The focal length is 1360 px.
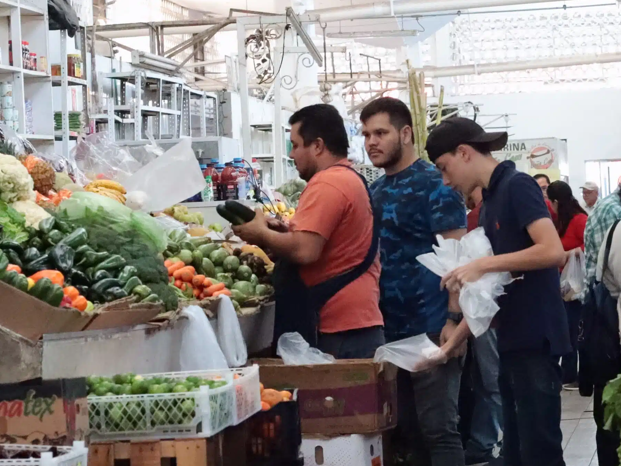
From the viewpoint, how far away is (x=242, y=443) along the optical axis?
13.3 feet

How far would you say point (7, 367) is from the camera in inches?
172

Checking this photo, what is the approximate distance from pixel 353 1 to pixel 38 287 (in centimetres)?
2033

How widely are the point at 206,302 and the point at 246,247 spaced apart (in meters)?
1.31

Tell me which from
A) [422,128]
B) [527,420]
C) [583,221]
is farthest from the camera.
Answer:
[422,128]

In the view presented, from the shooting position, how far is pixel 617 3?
30029mm

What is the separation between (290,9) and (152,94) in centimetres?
189

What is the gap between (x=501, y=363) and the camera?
483 cm

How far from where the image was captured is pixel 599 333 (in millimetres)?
5719

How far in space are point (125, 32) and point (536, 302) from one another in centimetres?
1434

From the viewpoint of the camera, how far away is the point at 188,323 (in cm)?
533

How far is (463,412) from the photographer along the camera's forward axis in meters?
7.69

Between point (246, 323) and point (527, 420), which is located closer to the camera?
point (527, 420)

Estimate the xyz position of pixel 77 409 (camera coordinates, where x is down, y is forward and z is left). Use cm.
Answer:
(45, 354, 59)

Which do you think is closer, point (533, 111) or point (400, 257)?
point (400, 257)

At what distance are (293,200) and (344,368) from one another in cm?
710

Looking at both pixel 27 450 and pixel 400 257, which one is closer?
pixel 27 450

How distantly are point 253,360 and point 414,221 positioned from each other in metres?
1.07

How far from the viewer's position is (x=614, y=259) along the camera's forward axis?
5.28 meters

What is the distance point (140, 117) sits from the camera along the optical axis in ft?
48.3

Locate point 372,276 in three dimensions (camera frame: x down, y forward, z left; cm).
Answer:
(17, 544, -25)

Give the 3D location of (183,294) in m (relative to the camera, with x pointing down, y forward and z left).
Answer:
(0.26, 5.81, 0.53)

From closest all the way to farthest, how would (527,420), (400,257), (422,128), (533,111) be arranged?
1. (527,420)
2. (400,257)
3. (422,128)
4. (533,111)
